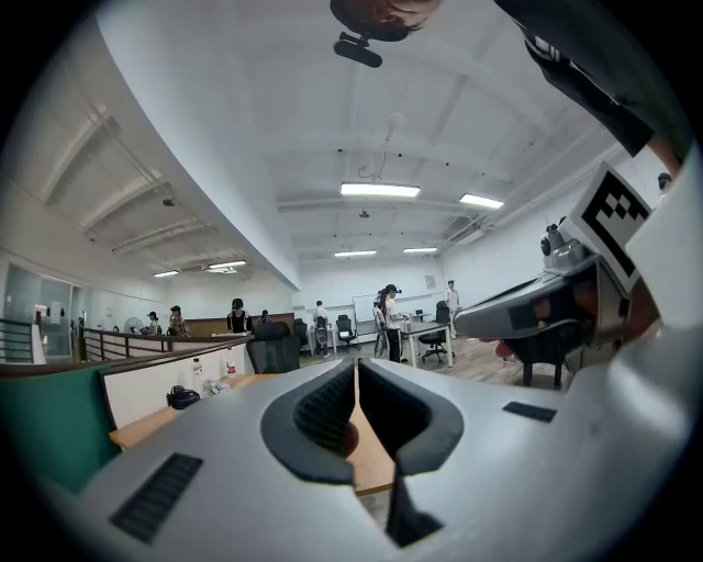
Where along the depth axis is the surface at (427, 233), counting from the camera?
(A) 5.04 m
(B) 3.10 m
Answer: (A)
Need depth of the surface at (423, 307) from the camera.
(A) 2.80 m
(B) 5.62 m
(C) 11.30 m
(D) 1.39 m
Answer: (B)
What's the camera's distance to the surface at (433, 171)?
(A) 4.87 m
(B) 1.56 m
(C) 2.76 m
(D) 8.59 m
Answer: (C)
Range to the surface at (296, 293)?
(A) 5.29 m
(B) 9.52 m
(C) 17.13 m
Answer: (A)
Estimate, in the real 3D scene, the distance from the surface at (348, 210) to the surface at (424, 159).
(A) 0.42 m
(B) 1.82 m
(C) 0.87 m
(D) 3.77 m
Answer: (B)
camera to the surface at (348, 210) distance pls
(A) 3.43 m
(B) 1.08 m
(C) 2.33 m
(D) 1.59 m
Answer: (A)
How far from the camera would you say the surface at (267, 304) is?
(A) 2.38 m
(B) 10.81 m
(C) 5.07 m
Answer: (C)
